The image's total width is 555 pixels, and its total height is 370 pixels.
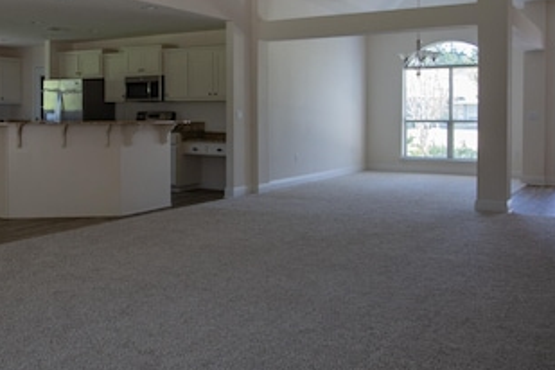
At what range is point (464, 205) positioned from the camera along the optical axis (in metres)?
8.19

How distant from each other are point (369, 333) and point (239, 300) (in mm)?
851

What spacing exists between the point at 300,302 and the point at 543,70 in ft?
27.7

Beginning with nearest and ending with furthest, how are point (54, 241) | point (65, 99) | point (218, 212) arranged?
1. point (54, 241)
2. point (218, 212)
3. point (65, 99)

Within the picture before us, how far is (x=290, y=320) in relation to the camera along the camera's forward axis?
360cm

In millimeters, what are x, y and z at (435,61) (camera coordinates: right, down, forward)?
(2951, -2361, 12402)

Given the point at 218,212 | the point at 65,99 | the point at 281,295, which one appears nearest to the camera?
the point at 281,295

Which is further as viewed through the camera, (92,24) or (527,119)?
(527,119)

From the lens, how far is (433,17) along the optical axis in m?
7.69

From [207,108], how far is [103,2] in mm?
3350

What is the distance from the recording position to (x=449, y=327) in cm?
359

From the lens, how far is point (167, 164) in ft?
25.9

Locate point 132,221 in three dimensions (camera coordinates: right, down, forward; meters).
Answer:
(-1.53, 0.38, 6.53)

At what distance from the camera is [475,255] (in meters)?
5.38

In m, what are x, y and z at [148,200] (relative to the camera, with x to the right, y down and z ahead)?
(-1.56, 0.18, 7.51)

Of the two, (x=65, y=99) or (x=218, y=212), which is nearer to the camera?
(x=218, y=212)

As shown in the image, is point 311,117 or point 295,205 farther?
point 311,117

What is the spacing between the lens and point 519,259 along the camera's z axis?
17.4 feet

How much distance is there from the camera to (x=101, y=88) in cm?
997

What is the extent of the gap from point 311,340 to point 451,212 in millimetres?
4646

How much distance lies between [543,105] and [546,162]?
0.94m

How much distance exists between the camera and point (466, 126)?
40.7 feet

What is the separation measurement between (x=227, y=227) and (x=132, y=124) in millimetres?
1752
